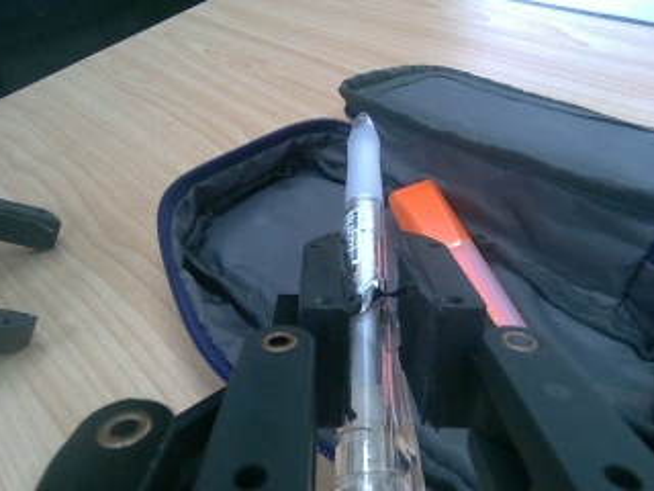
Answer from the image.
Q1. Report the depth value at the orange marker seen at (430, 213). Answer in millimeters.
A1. Approximately 196 millimeters.

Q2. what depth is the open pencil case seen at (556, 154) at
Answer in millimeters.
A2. Approximately 188 millimeters.

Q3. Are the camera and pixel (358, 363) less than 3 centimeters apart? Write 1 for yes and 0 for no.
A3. 0

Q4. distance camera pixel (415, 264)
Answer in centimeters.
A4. Approximately 8.8 centimeters.

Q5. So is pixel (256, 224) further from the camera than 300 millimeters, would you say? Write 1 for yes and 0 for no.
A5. 0

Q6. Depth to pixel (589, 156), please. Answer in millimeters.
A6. Approximately 188 millimeters.

